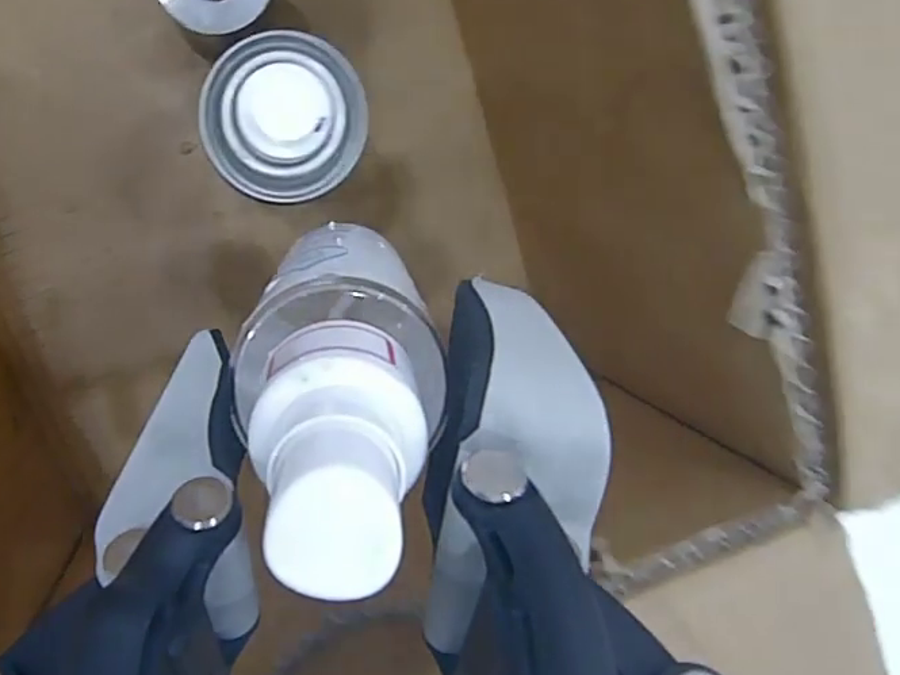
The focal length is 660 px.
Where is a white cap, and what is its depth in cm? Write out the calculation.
Location: (334, 522)
Endpoints: (328, 600), (344, 416)
Size in pixels = √((344 − 328)² + (600 − 416)²) = 185 px
Physical size ≈ 2.0 cm
Distance = focal length × physical size / size in pixels = 660 × 2.0 / 185 = 7.1 cm
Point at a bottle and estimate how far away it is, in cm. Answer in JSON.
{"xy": [347, 409], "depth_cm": 8.2}
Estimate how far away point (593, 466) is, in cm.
9.3
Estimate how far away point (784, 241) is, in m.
0.145
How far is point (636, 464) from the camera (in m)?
0.199
